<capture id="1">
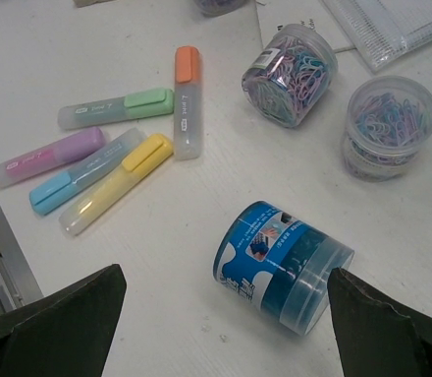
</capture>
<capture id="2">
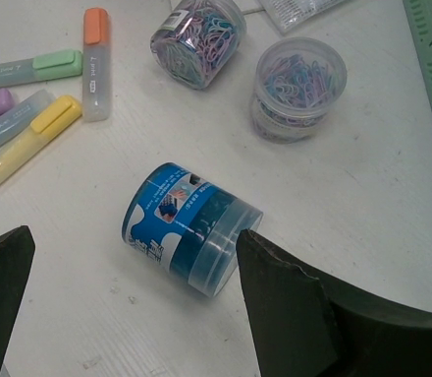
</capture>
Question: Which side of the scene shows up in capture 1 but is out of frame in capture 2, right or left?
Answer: left

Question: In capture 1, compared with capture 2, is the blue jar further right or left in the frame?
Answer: right

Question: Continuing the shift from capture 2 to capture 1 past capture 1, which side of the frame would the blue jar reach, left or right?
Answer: right

